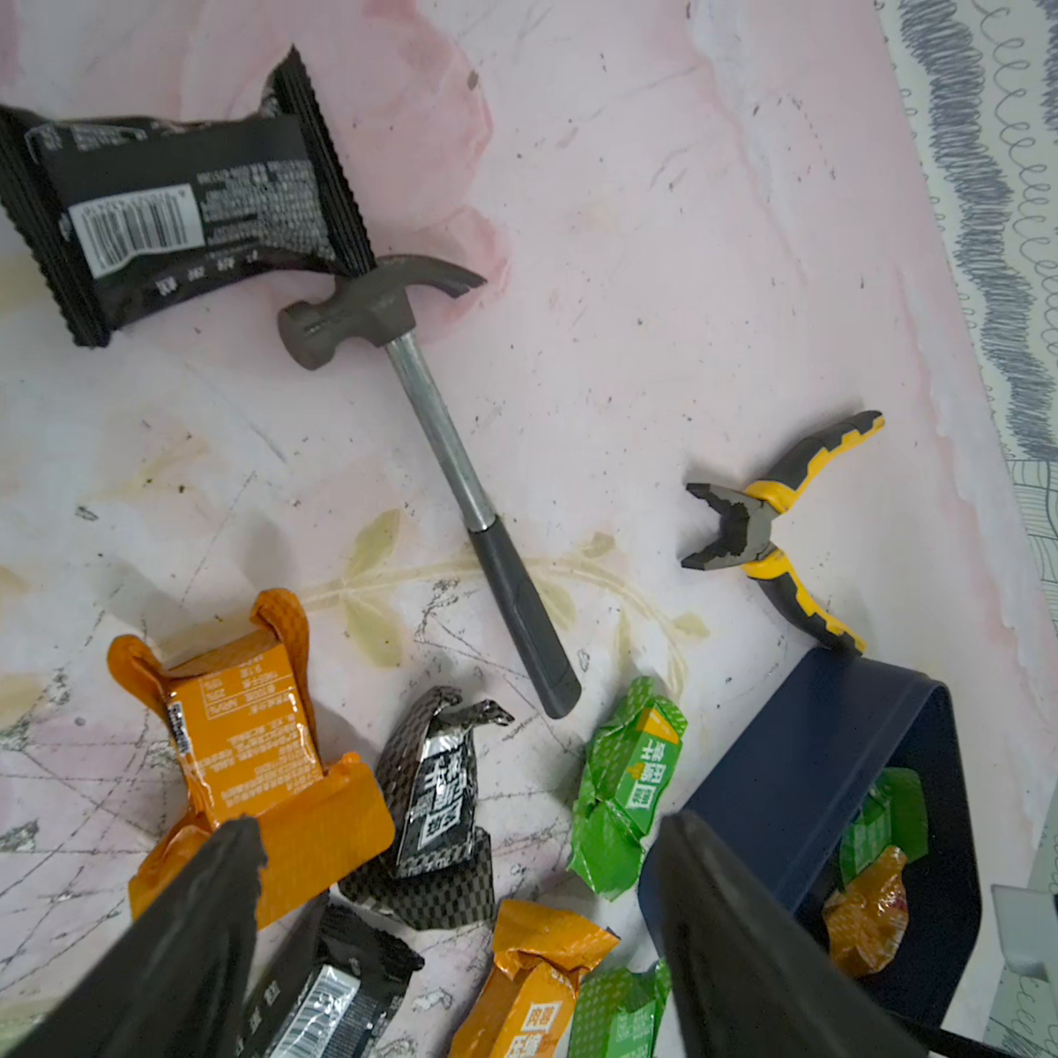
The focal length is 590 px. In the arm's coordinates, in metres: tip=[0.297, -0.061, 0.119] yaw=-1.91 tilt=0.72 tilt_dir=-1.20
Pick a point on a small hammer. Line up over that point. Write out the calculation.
Small hammer: pixel (450, 458)
Going straight down, the gripper lands at: (293, 702)
Error right in the picture ≈ 0.053 m
Error up in the picture ≈ 0.066 m
Picture right, in the arm's axes = (cos(yaw), sin(yaw)) = (cos(-1.91), sin(-1.91)) = (-0.333, -0.943)
Picture up, in the arm's axes = (-sin(yaw), cos(yaw)) = (0.943, -0.333)
Move = error right · picture right + error up · picture up = 0.053 · (-0.333, -0.943) + 0.066 · (0.943, -0.333) = (0.045, -0.072) m
New position = tip + move = (0.297, -0.061) + (0.045, -0.072) = (0.342, -0.133) m
Length of the move = √(0.045² + (-0.072)²) = 0.085 m
Lined up already (within 0.02 m)? 0.085 ≥ 0.02, so no
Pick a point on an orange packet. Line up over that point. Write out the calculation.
Orange packet: pixel (257, 741)
Going straight down, the gripper lands at: (293, 702)
Error right in the picture ≈ -0.010 m
Error up in the picture ≈ -0.008 m
Picture right, in the arm's axes = (cos(yaw), sin(yaw)) = (cos(-1.91), sin(-1.91)) = (-0.333, -0.943)
Picture up, in the arm's axes = (-sin(yaw), cos(yaw)) = (0.943, -0.333)
Move = error right · picture right + error up · picture up = -0.010 · (-0.333, -0.943) + (-0.008) · (0.943, -0.333) = (-0.004, 0.012) m
New position = tip + move = (0.297, -0.061) + (-0.004, 0.012) = (0.293, -0.049) m
Length of the move = √((-0.004)² + 0.012²) = 0.013 m
Lined up already (within 0.02 m)? 0.013 < 0.02, so yes
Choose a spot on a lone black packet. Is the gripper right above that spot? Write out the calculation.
Lone black packet: pixel (176, 211)
Going straight down, the gripper lands at: (293, 702)
Error right in the picture ≈ -0.030 m
Error up in the picture ≈ 0.116 m
Picture right, in the arm's axes = (cos(yaw), sin(yaw)) = (cos(-1.91), sin(-1.91)) = (-0.333, -0.943)
Picture up, in the arm's axes = (-sin(yaw), cos(yaw)) = (0.943, -0.333)
Move = error right · picture right + error up · picture up = -0.030 · (-0.333, -0.943) + 0.116 · (0.943, -0.333) = (0.119, -0.010) m
New position = tip + move = (0.297, -0.061) + (0.119, -0.010) = (0.416, -0.071) m
Length of the move = √(0.119² + (-0.010)²) = 0.119 m
Lined up (within 0.02 m)? 0.119 ≥ 0.02, so no
